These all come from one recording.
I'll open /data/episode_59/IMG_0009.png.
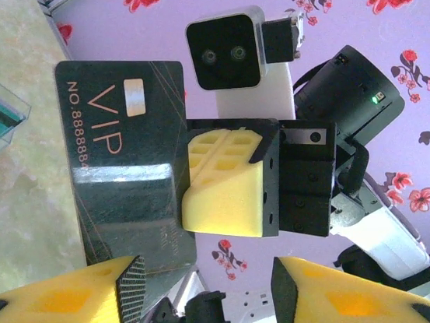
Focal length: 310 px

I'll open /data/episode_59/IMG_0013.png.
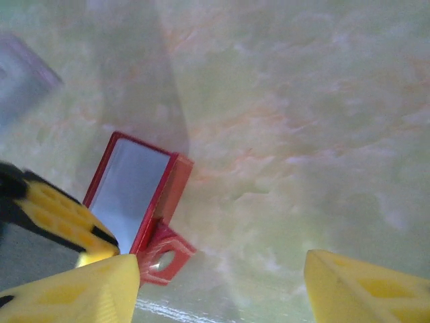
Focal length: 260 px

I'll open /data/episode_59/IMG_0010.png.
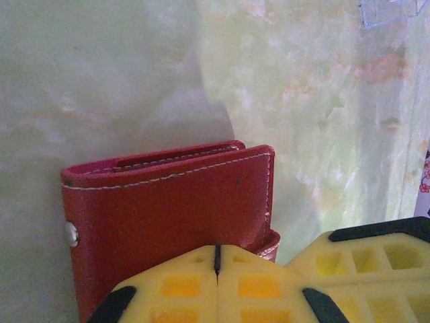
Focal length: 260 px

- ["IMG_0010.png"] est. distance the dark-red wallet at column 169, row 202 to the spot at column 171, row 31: 56 mm
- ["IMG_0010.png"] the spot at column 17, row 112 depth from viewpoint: 63 mm
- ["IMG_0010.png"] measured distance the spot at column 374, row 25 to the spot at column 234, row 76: 167 mm
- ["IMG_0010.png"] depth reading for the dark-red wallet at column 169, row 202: 78 mm
